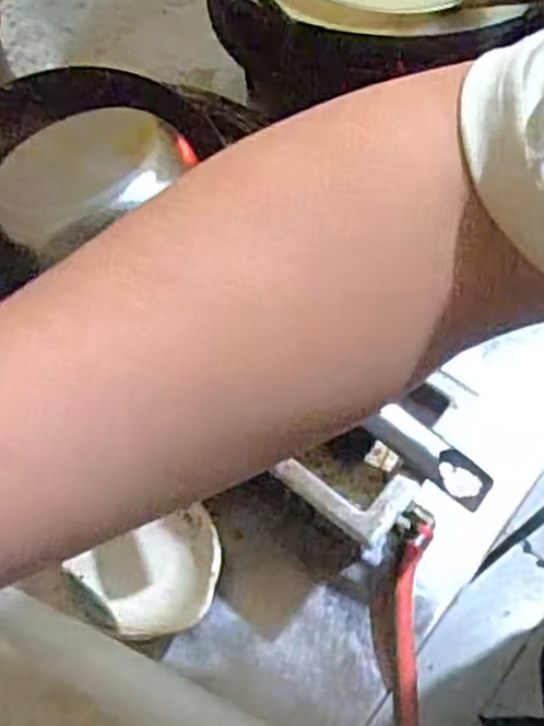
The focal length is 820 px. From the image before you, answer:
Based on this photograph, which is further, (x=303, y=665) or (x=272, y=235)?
(x=303, y=665)

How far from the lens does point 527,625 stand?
134.9 cm

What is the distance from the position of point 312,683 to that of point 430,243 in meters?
0.446

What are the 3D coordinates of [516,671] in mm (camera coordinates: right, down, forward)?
(380, 477, 1316)

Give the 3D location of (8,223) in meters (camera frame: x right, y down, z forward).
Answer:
(-0.177, -0.094, 0.550)

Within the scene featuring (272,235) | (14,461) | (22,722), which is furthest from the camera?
(22,722)

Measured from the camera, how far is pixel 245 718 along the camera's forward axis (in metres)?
0.595

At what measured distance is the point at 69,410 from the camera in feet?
0.678

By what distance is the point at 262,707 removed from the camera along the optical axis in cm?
59.8

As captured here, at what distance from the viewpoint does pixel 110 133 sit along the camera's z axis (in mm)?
571

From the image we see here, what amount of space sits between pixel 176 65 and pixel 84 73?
0.253m

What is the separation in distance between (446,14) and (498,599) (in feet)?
3.244

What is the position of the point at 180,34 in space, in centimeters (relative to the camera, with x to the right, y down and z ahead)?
(-10.1, -36.5, 89.2)

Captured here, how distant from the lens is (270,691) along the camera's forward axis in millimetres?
601

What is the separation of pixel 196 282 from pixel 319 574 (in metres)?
0.457

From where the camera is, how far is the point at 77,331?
21.2cm

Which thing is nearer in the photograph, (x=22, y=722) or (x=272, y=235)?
(x=272, y=235)

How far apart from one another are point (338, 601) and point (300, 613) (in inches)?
1.13

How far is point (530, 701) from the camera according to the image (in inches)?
50.65

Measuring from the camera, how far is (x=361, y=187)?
0.777ft

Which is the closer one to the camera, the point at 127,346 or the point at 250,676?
the point at 127,346

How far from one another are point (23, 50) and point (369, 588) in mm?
671

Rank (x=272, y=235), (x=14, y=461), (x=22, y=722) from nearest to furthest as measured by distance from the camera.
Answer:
1. (x=14, y=461)
2. (x=272, y=235)
3. (x=22, y=722)
